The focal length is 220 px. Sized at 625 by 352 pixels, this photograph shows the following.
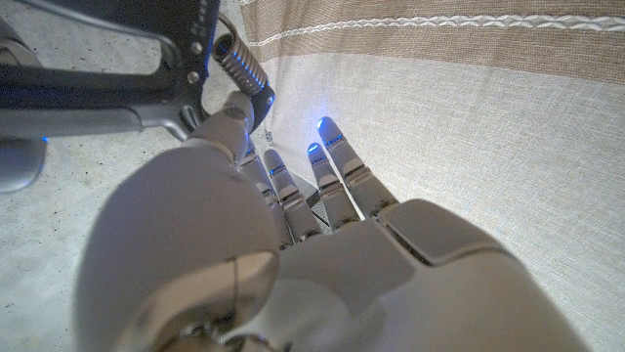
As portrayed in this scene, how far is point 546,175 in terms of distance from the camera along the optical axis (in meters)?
0.324

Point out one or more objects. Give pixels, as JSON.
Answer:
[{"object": "coiled spring", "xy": [240, 64]}]

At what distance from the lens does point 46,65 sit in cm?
56.9

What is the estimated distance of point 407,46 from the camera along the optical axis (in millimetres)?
387

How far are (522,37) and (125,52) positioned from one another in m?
0.915

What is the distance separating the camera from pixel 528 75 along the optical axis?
29.1 centimetres

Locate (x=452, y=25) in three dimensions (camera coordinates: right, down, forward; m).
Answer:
(0.216, -0.212, 0.326)

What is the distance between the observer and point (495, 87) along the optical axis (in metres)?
0.322

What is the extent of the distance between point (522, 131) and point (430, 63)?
0.549 feet

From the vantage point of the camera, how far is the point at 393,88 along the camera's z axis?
44.3 cm

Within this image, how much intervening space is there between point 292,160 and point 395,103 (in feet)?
1.644

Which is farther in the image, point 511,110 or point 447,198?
point 447,198

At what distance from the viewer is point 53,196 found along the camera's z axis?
28.13 inches

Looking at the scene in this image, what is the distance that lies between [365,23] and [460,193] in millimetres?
359

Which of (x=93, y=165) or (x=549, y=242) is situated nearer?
(x=549, y=242)

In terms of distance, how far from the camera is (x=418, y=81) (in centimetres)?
40.0

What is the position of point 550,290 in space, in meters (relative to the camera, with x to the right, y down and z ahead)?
(0.436, 0.181, 0.394)

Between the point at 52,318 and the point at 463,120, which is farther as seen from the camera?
the point at 52,318
